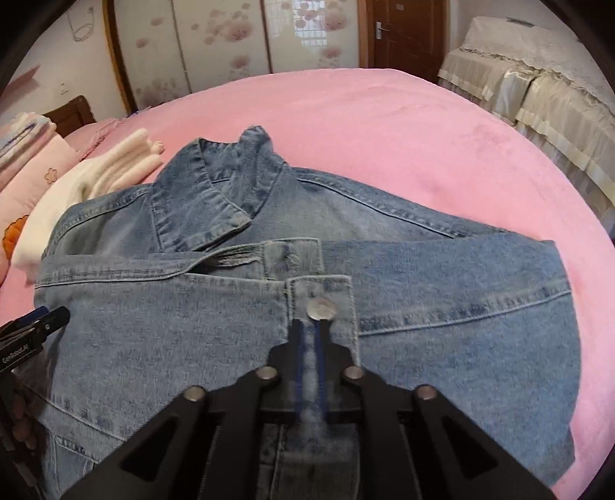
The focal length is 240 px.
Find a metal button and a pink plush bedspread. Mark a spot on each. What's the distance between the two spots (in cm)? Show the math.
Metal button: at (321, 308), depth ~ 12.9 cm
Pink plush bedspread: at (385, 129), depth ~ 29.7 cm
Offset across the image ~ 25.1 cm
Depth offset = 29.7 - 12.9 = 16.8 cm
Distance = sqrt(offset across the image**2 + depth offset**2) = sqrt(25.1**2 + 16.8**2) = 30.2 cm
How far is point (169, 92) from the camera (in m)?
1.321
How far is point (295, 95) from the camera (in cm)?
48.0
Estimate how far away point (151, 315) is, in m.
0.127
